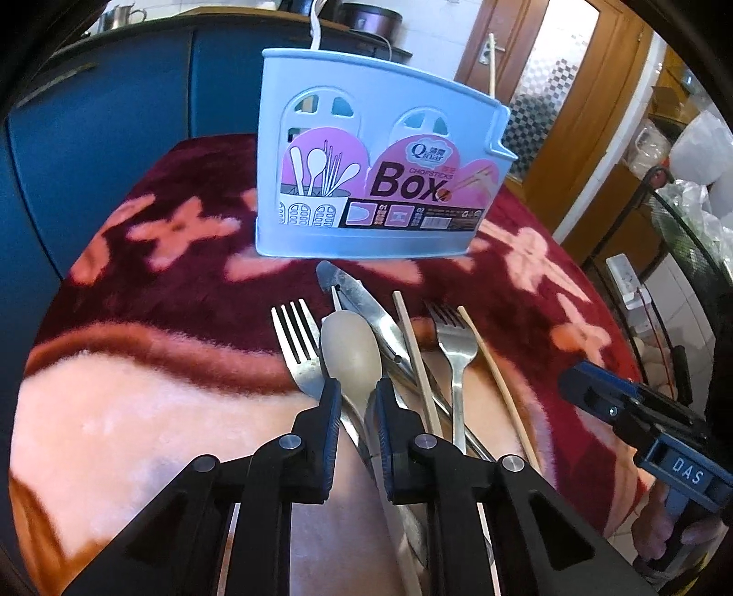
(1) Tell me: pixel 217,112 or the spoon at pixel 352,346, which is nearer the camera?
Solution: the spoon at pixel 352,346
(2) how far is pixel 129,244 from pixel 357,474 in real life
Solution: 9.1 in
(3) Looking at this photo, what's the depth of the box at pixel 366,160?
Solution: 5.8 in
